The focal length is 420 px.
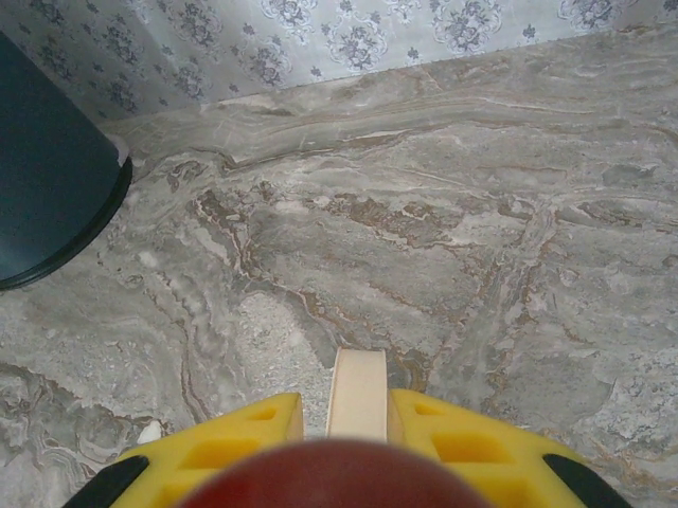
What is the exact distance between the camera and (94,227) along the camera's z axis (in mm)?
463

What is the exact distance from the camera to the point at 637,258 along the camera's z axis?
266mm

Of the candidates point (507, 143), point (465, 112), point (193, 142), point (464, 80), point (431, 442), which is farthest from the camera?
point (193, 142)

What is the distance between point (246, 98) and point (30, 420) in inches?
16.32

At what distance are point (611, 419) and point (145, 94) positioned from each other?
622mm

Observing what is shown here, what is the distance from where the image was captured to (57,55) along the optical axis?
1.763ft

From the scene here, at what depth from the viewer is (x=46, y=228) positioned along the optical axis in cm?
42.9

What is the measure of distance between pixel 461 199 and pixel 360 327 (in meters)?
0.134

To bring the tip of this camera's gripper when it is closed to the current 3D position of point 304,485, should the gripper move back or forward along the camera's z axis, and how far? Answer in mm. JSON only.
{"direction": "back", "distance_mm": 35}

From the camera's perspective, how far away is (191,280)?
38.0 centimetres

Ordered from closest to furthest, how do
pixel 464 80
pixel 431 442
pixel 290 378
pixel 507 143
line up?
pixel 431 442, pixel 290 378, pixel 507 143, pixel 464 80

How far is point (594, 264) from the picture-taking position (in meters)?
0.273

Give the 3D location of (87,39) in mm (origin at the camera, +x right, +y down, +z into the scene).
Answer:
(-314, -267, 508)

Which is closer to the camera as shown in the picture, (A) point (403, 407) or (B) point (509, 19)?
(A) point (403, 407)

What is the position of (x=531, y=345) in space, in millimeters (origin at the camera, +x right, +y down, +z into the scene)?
(119, 57, 256)

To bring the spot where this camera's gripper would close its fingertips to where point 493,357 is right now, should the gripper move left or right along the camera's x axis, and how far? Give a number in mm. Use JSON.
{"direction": "right", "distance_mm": 95}

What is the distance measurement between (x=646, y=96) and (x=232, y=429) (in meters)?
0.409

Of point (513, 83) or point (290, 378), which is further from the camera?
point (513, 83)

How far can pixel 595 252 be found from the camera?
0.907 feet

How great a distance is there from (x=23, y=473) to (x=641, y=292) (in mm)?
460

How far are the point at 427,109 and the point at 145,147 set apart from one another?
0.369 m

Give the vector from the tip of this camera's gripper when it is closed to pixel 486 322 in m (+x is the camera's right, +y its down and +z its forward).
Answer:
(0.096, 0.010, 0.180)

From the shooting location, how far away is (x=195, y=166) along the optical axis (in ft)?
1.582

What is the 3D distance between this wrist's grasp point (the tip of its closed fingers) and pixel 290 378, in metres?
0.211

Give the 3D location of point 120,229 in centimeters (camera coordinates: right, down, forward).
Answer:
(-24.6, -2.8, 46.0)

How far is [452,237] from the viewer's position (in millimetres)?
318
